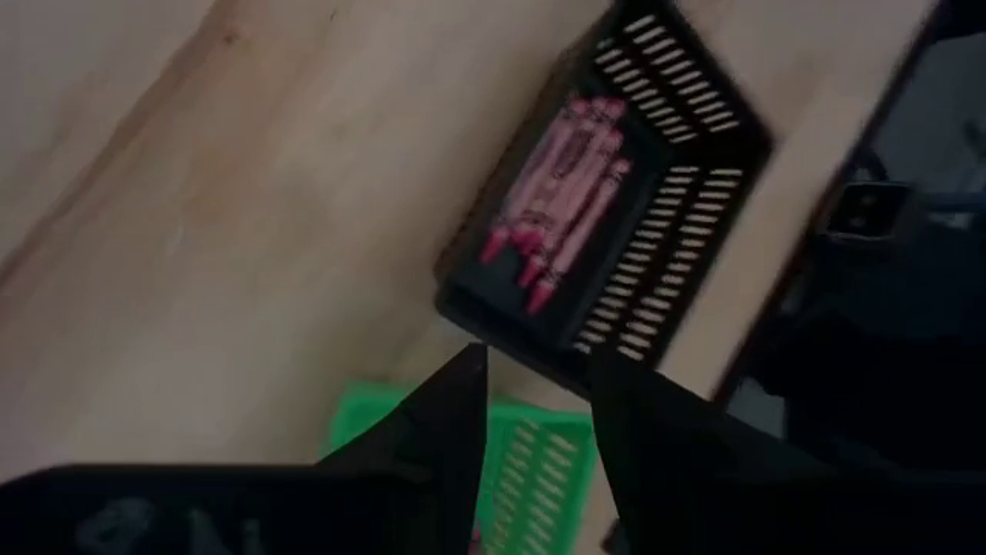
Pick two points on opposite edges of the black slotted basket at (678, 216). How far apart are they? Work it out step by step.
True size ≈ 15.4 cm
Edge pixels: (517, 360), (708, 52)
Size in pixels = √((708 - 517)² + (360 - 52)²) = 362 px
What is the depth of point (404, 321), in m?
0.227
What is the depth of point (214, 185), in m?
0.186
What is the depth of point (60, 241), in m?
0.169
